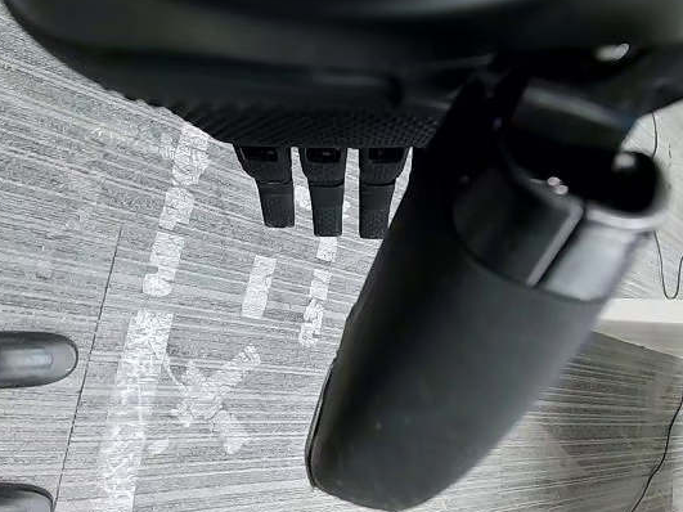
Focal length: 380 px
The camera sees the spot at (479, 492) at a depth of 95.3 centimeters.
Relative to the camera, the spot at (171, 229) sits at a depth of 59.4 centimeters.
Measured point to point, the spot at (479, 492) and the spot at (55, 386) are 94.8 centimeters apart.
